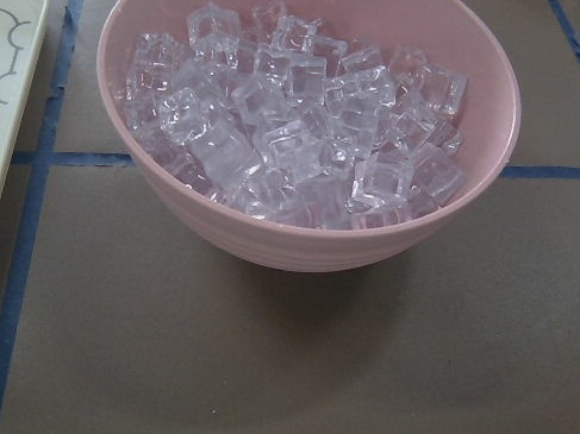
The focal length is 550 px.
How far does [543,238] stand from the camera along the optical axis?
34.5cm

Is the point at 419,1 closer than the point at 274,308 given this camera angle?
No

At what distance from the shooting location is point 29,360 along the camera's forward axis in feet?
0.879

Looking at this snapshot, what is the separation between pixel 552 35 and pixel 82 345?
0.432m

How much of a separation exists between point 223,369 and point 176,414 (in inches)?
1.20

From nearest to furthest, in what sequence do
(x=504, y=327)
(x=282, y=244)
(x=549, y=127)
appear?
(x=282, y=244), (x=504, y=327), (x=549, y=127)

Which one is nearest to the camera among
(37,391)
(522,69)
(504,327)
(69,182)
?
(37,391)

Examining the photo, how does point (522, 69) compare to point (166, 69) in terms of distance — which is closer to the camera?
point (166, 69)

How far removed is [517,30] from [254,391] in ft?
1.222

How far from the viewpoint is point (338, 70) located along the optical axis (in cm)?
32.5

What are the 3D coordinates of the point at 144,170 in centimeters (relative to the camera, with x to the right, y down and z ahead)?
(-6.1, -1.9, 23.5)

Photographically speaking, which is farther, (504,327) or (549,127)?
(549,127)

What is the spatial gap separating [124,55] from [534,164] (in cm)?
27.4

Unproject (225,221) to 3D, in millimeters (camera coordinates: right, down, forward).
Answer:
(-26, 2, 222)

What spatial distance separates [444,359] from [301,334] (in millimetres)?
78

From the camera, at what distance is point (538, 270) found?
1.085 ft

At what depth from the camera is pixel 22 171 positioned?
32.8 centimetres

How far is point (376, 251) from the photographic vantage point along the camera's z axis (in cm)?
23.9

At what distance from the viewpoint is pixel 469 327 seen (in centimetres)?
30.5

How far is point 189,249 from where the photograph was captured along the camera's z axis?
312 mm

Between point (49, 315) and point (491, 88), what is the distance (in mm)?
257

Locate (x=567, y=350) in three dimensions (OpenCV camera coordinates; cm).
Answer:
(15.5, 7.5, 30.3)

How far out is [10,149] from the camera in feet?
1.062
